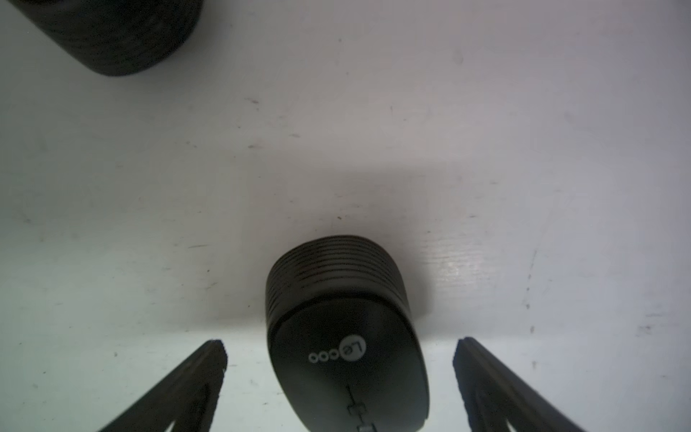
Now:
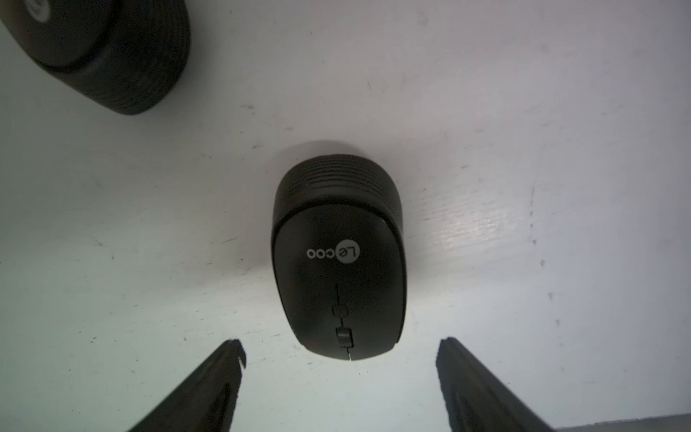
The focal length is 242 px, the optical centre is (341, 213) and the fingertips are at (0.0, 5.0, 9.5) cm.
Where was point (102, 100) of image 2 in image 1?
[71, 49]
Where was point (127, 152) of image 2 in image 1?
[92, 118]
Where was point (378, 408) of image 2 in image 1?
out of view
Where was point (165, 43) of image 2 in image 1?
[170, 3]
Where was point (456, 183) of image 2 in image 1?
[462, 231]
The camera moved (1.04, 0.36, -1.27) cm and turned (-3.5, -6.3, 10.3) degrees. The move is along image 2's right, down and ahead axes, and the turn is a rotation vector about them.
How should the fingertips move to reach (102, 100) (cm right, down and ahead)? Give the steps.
In image 1: (71, 49)
Lens distortion: small
With the camera's turn undone = (71, 49) rotated by (3.5, 6.3, -10.3) degrees = (93, 92)
Shift in x = 93 - 102 = -9 px, too small to triangulate
Depth by eye ≈ 9.6 cm
Right of the camera ≈ -9.5 cm
Down from the camera ≈ -4.2 cm
From the fingertips = (right, down, depth) - fingertips = (-9.5, -4.2, 9.6) - (0.0, 5.0, 9.5) = (-9.5, -9.2, 0.1) cm
If I closed now, would that point be between the fingertips? no
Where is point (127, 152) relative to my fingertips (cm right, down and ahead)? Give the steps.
In image 1: (92, 118)
Lens distortion: small
With the camera's turn undone = (92, 118) rotated by (3.5, 6.3, -10.3) degrees = (125, 152)
Shift in x = 125 - 127 = -2 px, too small to triangulate
Depth by eye ≈ 12.0 cm
Right of the camera ≈ -10.6 cm
Down from the camera ≈ -2.8 cm
From the fingertips = (right, down, depth) - fingertips = (-10.6, -2.8, 12.0) - (0.0, 5.0, 9.5) = (-10.6, -7.8, 2.5) cm
If I closed now, would that point be between the fingertips? no
